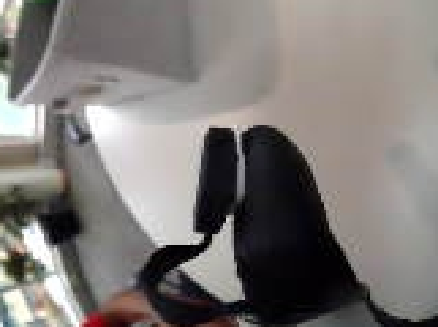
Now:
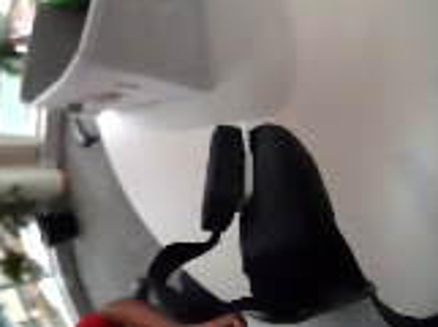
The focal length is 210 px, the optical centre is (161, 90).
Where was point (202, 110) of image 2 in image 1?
[187, 103]
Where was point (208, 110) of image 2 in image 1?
[192, 103]
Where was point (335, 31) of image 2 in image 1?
[322, 16]
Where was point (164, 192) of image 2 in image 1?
[153, 188]
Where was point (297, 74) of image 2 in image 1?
[283, 63]
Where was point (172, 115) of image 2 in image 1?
[158, 110]
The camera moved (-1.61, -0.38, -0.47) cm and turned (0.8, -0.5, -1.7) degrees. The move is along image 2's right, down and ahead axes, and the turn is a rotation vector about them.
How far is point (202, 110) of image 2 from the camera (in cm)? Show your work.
Same point in image 1: (187, 103)
Lens distortion: small
Without the rotation = (187, 103) rotated by (-0.8, 0.5, 1.7) degrees = (188, 107)
Shift in x = 188 - 202 = -14 px
Pixels from centre = 188 - 161 = 27 px
Depth = (focal length · move right - pixels from centre · move ahead) / shift = (210 · (-1.61) - 27 · (-0.47)) / (-14) = (-338.1 - (-12.69)) / (-14) = -325.41 / (-14) = 23.2 cm
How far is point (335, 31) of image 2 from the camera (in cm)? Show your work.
Same point in image 1: (322, 16)
Lens distortion: too large to triangulate
Depth by eye ≈ 14.8 cm
